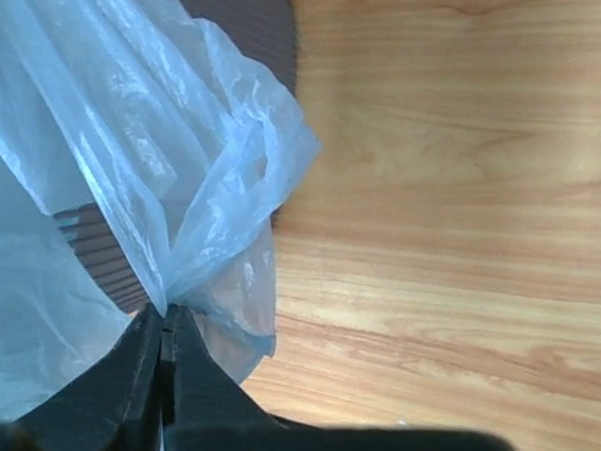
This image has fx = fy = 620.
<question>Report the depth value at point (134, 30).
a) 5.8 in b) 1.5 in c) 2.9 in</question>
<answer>a) 5.8 in</answer>
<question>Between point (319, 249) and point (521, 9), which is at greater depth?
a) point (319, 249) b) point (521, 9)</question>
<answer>a) point (319, 249)</answer>
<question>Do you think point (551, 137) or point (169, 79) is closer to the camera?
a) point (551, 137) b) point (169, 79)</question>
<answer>b) point (169, 79)</answer>
